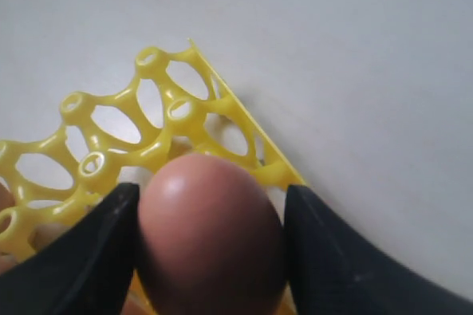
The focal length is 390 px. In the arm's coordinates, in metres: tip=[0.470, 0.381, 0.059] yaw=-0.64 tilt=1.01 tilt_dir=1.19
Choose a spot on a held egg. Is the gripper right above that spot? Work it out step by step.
Held egg: pixel (206, 231)
Going straight down, the gripper lands at: (214, 211)
Error right in the image ~ 0.006 m (measured in the arm's xy plane; from this camera angle, the point appears left of the landing spot)
Error up in the image ~ -0.012 m
Image right, in the arm's axes = (cos(yaw), sin(yaw)) = (cos(-0.64), sin(-0.64)) = (0.802, -0.597)
Image up, in the arm's axes = (-sin(yaw), cos(yaw)) = (0.597, 0.802)
Move = error right * image right + error up * image up = 0.006 * (0.802, -0.597) + (-0.012) * (0.597, 0.802) = (-0.002, -0.013) m
Goal = tip + move = (0.470, 0.381) + (-0.002, -0.013) = (0.468, 0.368) m
Distance to move = sqrt((-0.002)**2 + (-0.013)**2) = 0.013 m
Lined up (within 0.02 m)? 0.013 < 0.02, so yes
